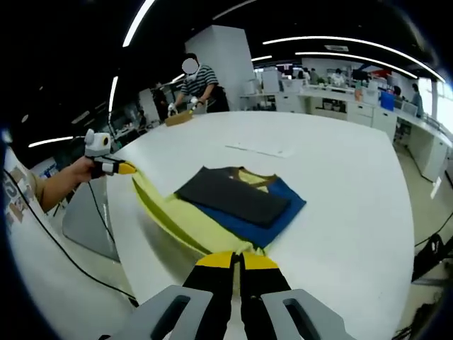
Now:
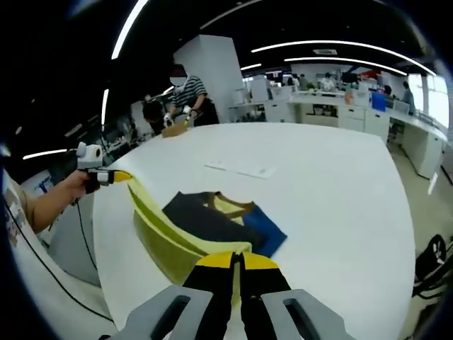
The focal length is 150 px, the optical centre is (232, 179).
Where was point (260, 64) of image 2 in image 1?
[271, 56]
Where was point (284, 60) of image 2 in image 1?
[295, 54]
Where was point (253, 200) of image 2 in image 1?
[275, 173]
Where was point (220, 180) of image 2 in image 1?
[242, 158]
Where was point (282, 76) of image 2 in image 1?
[293, 69]
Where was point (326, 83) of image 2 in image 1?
[336, 78]
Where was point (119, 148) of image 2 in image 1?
[127, 134]
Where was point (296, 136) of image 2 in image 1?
[308, 125]
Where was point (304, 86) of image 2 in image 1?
[315, 80]
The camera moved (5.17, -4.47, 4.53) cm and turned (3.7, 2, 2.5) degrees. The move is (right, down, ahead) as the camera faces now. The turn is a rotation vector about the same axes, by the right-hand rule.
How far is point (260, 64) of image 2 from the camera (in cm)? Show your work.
In image 1: (271, 56)
Lens distortion: too large to triangulate
Estimated depth ≈ 412.4 cm
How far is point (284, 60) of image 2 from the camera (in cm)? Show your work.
In image 1: (295, 54)
Lens distortion: too large to triangulate
Estimated depth ≈ 383.0 cm
